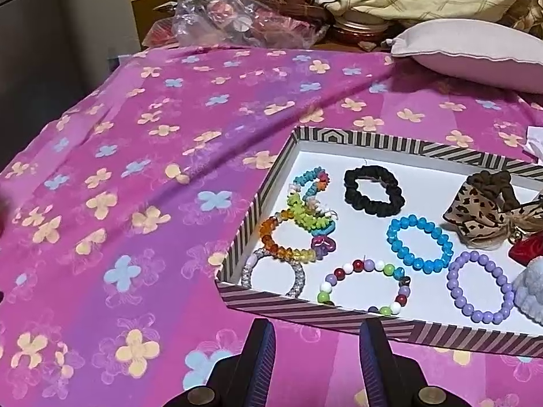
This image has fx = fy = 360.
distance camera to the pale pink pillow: 472 millimetres
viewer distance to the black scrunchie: 349 millimetres
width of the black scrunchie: 60 millimetres
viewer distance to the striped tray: 230 millimetres
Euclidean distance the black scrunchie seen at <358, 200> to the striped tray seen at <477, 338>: 178 millimetres
